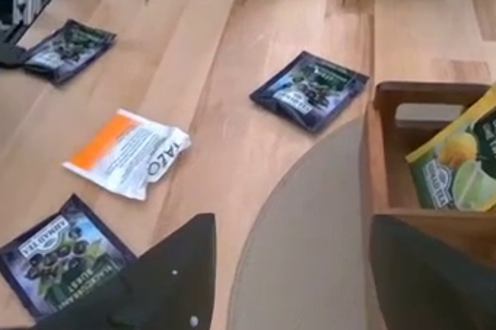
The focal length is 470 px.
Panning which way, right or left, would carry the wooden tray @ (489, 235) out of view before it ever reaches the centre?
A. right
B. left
B. left
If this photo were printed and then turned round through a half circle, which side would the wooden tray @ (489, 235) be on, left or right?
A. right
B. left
B. left
